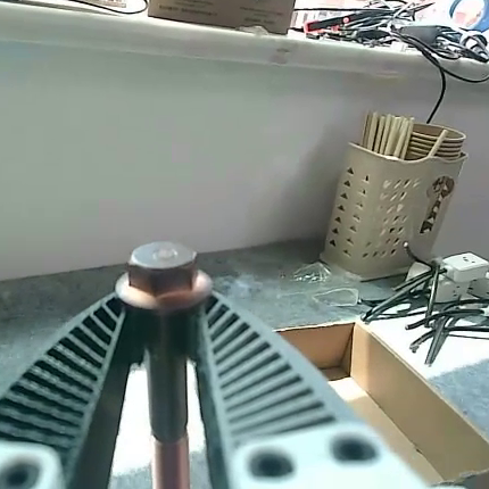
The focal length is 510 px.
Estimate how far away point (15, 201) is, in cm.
50.5
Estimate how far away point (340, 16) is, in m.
0.718
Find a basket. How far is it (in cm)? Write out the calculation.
Pixel: (392, 200)
Edge pixels: (335, 195), (442, 224)
Apparent size = √((442 − 335)² + (224 − 195)²) = 111 px
True size ≈ 14.3 cm
Distance from the camera = focal length × true size ÷ apparent size = 510 × 14.3 ÷ 111 = 65.7 cm
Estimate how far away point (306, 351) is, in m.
0.444
